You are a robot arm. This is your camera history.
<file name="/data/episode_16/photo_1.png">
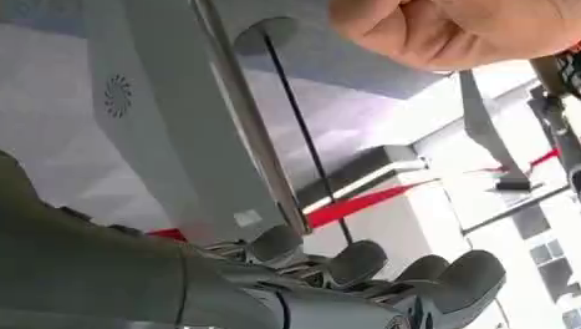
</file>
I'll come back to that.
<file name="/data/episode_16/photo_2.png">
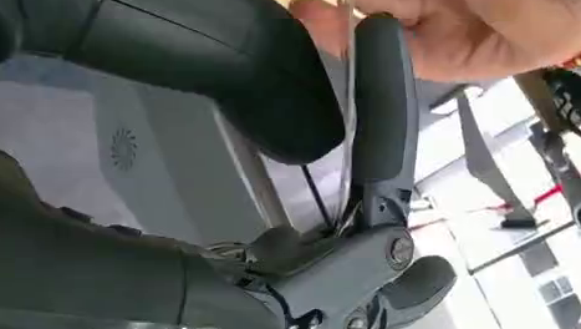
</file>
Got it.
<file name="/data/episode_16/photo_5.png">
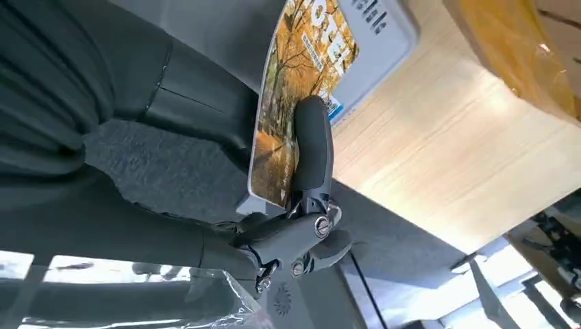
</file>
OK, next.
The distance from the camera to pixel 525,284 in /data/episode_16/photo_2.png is 215 inches.
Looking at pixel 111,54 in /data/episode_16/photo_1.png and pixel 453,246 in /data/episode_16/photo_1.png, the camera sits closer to pixel 111,54 in /data/episode_16/photo_1.png.
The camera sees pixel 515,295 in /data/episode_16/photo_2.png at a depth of 218 inches.
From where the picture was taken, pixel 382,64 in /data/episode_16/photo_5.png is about 6 inches away.
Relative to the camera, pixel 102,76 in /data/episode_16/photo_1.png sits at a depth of 47 inches.
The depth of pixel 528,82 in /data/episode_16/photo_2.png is 85 inches.
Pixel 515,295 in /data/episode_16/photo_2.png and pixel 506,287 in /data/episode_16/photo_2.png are 5 inches apart.
